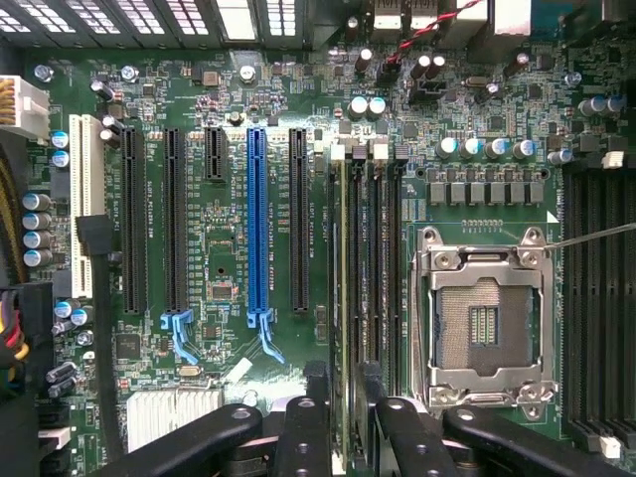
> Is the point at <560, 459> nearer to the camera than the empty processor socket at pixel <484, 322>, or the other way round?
The point at <560, 459> is closest.
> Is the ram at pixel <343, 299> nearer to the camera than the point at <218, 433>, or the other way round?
The point at <218, 433> is closest.
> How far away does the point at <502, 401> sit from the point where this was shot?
Approximately 20.1 cm.
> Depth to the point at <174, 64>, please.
Close to 19.6 cm.
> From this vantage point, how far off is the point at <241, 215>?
Its depth is about 19.9 cm.
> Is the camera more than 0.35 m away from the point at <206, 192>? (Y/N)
N.
